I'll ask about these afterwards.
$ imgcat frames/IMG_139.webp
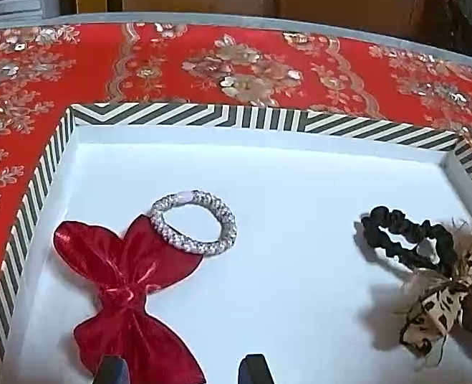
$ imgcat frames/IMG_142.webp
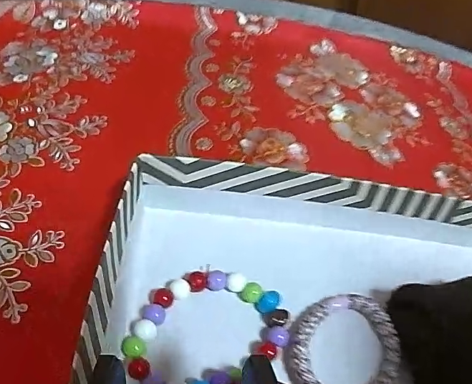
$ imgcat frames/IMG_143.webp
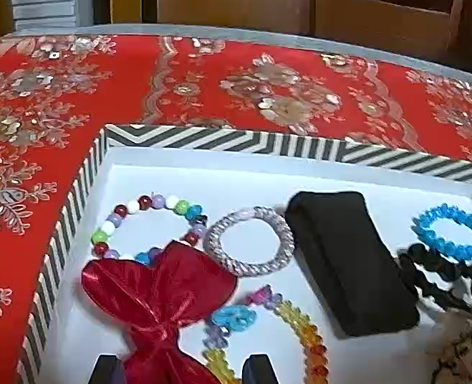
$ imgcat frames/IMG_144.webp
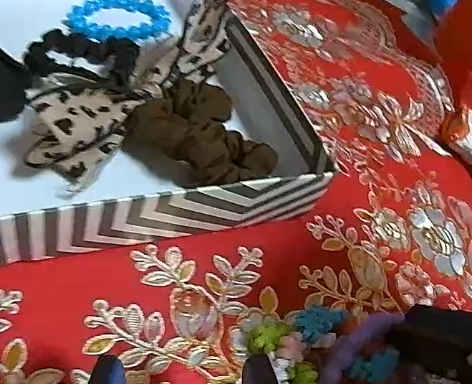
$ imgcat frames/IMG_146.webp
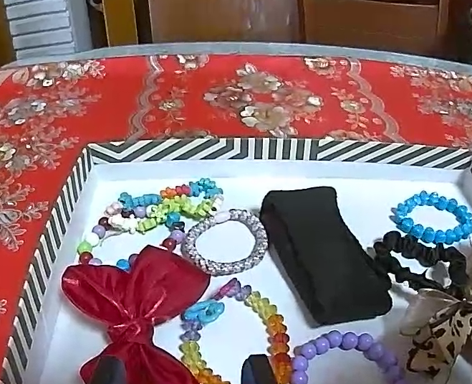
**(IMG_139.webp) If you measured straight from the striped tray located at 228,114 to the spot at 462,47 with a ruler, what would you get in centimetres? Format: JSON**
{"result_cm": 74}

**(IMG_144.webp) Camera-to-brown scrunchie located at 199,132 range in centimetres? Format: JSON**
{"result_cm": 20}

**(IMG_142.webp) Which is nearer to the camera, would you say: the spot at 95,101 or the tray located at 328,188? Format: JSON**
{"result": "tray located at 328,188"}

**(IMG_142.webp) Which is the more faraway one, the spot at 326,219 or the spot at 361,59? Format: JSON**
{"result": "spot at 361,59"}

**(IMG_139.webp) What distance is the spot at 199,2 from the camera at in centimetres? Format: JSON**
{"result_cm": 98}

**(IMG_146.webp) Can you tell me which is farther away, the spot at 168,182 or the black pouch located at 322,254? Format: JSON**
{"result": "spot at 168,182"}

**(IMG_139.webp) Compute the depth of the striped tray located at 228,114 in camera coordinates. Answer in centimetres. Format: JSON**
{"result_cm": 33}

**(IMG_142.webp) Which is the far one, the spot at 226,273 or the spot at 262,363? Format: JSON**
{"result": "spot at 226,273"}

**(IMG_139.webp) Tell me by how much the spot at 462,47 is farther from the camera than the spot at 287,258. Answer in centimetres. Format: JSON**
{"result_cm": 56}

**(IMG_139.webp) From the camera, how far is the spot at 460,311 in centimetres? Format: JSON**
{"result_cm": 23}

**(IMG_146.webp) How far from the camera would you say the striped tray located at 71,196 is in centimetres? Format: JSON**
{"result_cm": 29}

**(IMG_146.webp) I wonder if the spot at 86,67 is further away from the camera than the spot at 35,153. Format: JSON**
{"result": true}

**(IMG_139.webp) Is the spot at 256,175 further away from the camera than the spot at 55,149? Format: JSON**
{"result": true}

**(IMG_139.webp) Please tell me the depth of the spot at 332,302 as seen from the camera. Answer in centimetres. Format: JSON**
{"result_cm": 24}

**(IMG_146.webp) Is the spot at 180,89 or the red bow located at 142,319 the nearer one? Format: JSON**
{"result": "red bow located at 142,319"}

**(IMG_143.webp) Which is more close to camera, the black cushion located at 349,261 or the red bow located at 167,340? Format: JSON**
{"result": "red bow"}

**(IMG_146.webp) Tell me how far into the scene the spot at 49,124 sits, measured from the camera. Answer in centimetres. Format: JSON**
{"result_cm": 45}

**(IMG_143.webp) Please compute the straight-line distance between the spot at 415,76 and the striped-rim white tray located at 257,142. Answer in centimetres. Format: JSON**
{"result_cm": 36}

